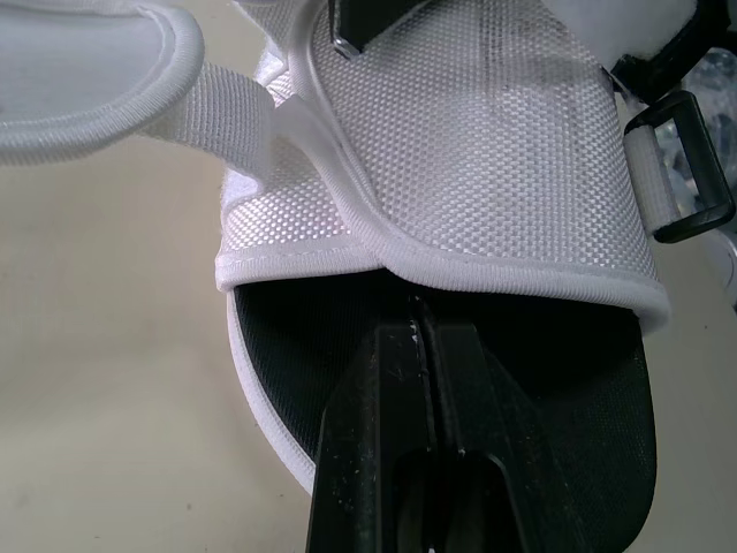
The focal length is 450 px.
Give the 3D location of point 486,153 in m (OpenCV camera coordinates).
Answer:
(0.025, -0.026, 0.098)

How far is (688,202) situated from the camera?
10.8cm

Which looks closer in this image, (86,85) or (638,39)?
(86,85)

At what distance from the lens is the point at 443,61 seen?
109 mm

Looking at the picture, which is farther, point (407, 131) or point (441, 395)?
point (407, 131)

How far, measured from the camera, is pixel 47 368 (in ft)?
0.377

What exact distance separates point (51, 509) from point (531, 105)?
14.3 centimetres

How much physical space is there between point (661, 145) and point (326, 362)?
0.327ft

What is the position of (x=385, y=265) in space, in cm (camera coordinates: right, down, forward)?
(0.3, -0.2, 9.4)

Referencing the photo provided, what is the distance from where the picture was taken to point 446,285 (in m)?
0.090

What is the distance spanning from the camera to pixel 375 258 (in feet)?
0.314

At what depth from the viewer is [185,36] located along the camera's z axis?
0.086m

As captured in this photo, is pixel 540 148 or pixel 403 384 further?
pixel 540 148

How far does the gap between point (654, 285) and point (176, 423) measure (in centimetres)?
11.9

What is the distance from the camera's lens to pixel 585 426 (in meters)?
0.097

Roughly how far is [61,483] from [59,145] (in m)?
0.080

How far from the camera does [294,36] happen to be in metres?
0.110

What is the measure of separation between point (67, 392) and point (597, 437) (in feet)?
0.416

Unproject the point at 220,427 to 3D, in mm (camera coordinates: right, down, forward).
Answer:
(-38, 38, 112)

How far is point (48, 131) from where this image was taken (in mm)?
70
